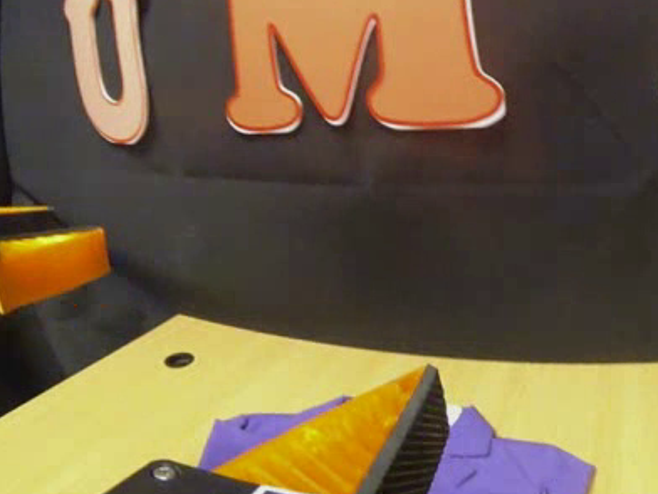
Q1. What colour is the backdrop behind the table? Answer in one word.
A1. Black

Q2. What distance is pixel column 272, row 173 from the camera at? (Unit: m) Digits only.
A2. 0.690

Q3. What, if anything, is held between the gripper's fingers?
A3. Nothing; the fingers are apart.

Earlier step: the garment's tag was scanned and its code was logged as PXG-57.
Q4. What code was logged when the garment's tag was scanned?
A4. PXG-57

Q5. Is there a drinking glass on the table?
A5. No, there isn't.

